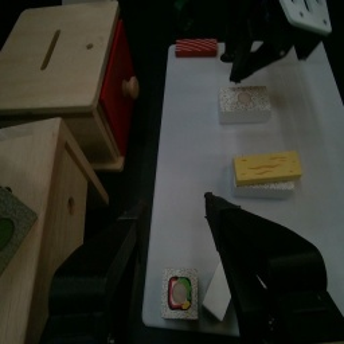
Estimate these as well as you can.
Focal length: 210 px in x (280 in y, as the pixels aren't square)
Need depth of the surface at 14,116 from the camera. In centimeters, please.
24.5 cm
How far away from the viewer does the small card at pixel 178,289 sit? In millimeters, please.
209 mm
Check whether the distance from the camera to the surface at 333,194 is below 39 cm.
yes
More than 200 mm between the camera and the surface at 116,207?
yes
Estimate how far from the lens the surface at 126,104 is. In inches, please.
12.6 in
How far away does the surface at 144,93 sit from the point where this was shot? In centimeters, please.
35.5 cm
